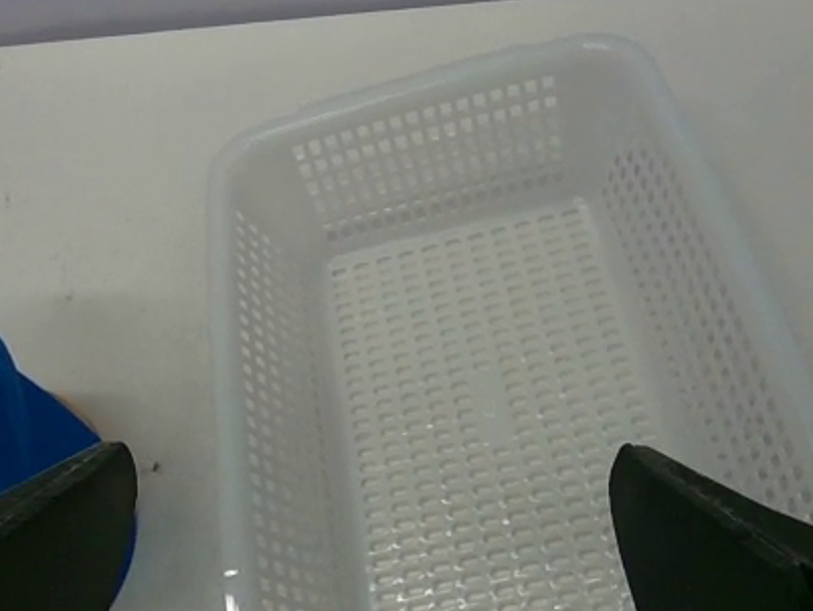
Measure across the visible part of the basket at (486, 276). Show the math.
Real size ≈ 26.4 cm
Edges: (222, 482), (779, 321)
Apparent size = √((779 - 222)² + (482 - 321)²) = 580 px
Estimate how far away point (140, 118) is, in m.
0.671
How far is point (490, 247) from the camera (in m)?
0.522
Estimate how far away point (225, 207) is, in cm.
46.2
